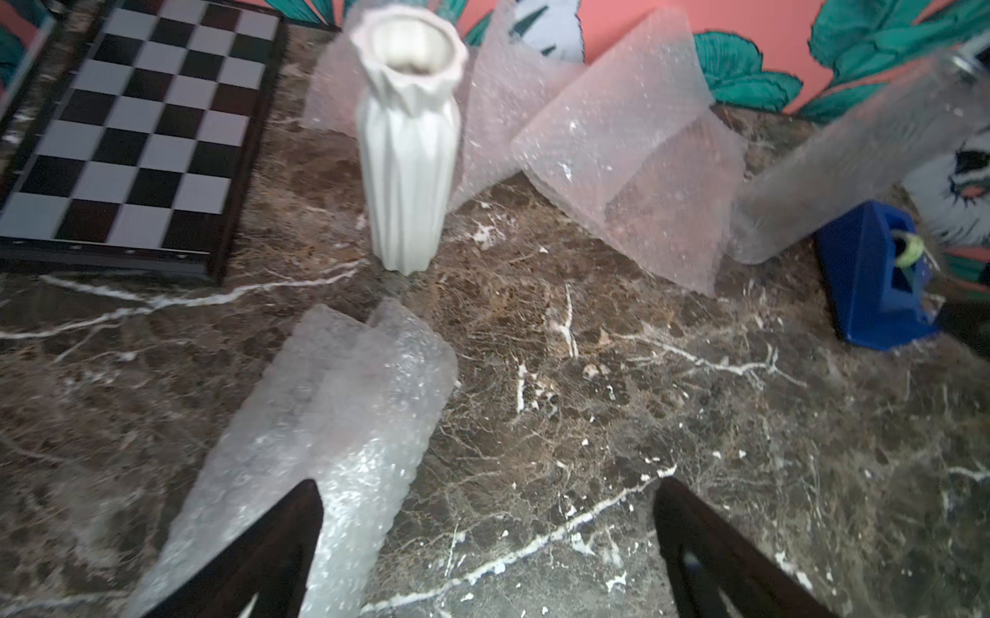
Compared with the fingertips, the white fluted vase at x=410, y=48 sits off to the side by 4 centimeters to the left.
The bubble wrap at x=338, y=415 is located 13 centimeters from the end effector's fingertips.
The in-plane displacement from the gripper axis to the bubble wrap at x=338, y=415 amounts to 8 centimeters to the left and 5 centimeters down.
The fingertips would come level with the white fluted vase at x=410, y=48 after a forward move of 15 centimeters.
